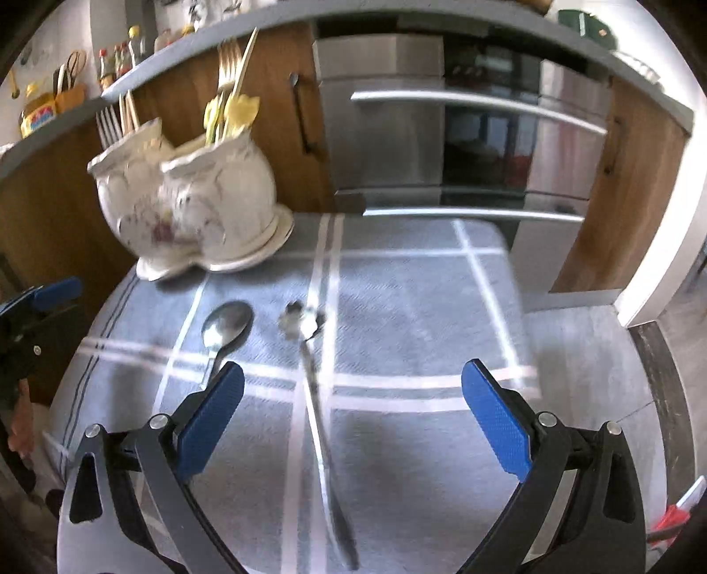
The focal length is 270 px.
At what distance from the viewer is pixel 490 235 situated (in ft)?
0.77

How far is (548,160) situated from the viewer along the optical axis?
38.7 cm

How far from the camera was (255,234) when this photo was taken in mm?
208

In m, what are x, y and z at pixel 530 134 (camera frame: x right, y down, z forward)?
(0.334, -0.287, 0.359)

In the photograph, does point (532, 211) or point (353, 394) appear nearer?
point (353, 394)

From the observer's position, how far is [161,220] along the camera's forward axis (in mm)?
180

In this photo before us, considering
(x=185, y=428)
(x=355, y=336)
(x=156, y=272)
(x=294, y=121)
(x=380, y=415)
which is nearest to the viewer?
(x=185, y=428)

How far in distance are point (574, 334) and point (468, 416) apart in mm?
845

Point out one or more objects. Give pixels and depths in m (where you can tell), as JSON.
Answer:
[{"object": "floor", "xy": [663, 353]}, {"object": "large steel spoon", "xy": [225, 326], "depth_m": 0.194}, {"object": "shaped bowl", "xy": [305, 326], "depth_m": 0.186}, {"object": "steel oven", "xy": [477, 146], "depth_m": 0.399}]

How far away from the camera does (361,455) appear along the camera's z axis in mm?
124

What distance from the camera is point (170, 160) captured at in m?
0.17

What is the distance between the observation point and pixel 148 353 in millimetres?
181

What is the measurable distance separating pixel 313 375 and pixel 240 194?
5.35 inches

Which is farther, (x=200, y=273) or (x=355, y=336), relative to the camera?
(x=200, y=273)

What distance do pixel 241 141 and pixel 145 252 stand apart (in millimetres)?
137

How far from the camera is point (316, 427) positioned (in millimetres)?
138

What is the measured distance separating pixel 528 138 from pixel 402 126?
24.4 centimetres

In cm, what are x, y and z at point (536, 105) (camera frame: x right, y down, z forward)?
(33.2, -32.9, 31.3)
